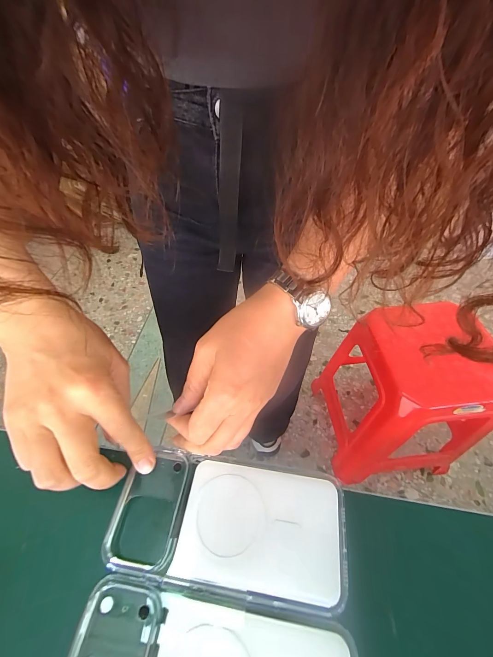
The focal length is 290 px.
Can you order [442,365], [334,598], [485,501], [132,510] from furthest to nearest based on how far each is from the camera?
[485,501] → [442,365] → [132,510] → [334,598]

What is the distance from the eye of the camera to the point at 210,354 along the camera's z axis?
8.44 inches

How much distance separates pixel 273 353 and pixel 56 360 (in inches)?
5.87

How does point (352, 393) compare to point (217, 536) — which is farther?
point (352, 393)

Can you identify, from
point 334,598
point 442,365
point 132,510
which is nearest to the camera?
point 334,598

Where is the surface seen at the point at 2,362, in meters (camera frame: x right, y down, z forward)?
(-1.011, 0.142, 1.179)

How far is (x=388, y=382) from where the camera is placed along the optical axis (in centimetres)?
61.7

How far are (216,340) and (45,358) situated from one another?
0.116 metres

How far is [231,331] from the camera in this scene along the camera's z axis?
0.687 ft

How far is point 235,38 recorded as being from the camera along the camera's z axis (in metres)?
0.176

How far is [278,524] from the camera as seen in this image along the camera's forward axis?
201 mm

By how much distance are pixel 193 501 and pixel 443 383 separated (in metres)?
0.588

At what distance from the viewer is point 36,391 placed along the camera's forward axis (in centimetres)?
18.5

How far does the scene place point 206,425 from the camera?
0.203 metres

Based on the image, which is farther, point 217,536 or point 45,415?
point 217,536

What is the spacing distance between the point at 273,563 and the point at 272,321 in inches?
6.35

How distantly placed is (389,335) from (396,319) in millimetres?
45

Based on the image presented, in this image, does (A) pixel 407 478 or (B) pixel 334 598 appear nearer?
(B) pixel 334 598

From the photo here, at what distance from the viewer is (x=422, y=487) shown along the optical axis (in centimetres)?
88.2

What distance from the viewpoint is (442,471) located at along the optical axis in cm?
90.0

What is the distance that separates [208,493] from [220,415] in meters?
0.065

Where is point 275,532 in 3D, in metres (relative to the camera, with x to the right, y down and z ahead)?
(0.020, 0.142, 0.198)

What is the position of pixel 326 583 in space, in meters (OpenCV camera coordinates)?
(0.051, 0.163, 0.182)
